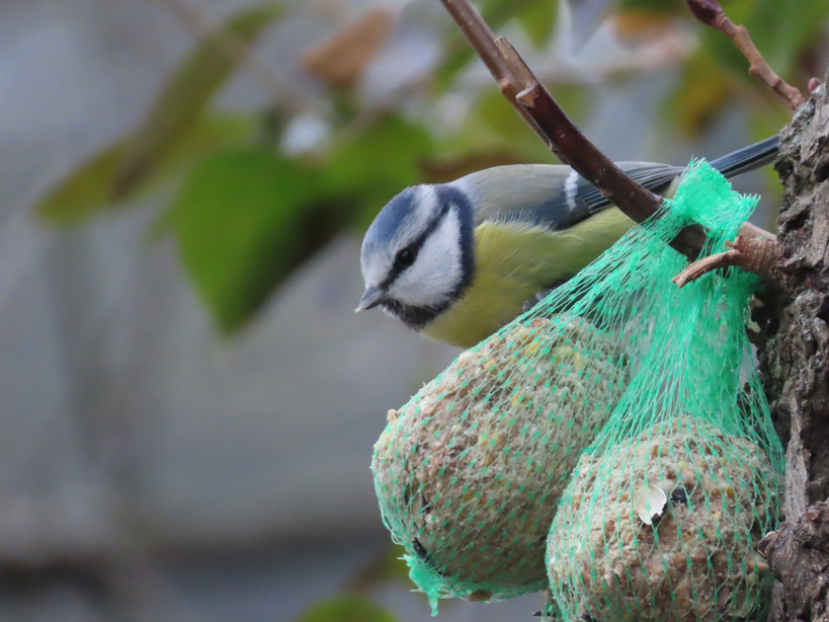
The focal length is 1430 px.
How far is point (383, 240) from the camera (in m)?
0.400
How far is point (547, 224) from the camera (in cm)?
40.5
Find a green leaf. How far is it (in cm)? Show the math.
Location: (110, 158)
Opposite edges: (37, 211), (250, 120)
Size in pixels = sqrt((250 - 37)^2 + (211 - 120)^2) = 232 px
Physical size ≈ 7.1 cm
Distance from the camera = focal length * physical size / size in pixels = 1430 * 7.1 / 232 = 43.8 cm
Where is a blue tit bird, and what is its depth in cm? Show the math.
Location: (500, 242)
Opposite edges: (360, 300), (776, 142)
Size in pixels = sqrt((776 - 360)^2 + (300 - 142)^2) = 445 px
Physical size ≈ 12.6 cm
Distance from the camera = focal length * physical size / size in pixels = 1430 * 12.6 / 445 = 40.5 cm
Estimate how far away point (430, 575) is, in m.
0.319
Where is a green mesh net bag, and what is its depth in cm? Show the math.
Location: (495, 454)
Opposite edges: (416, 584), (578, 314)
Size in pixels = sqrt((578 - 416)^2 + (584 - 314)^2) = 315 px
Physical size ≈ 6.9 cm
Distance from the camera = focal length * physical size / size in pixels = 1430 * 6.9 / 315 = 31.3 cm
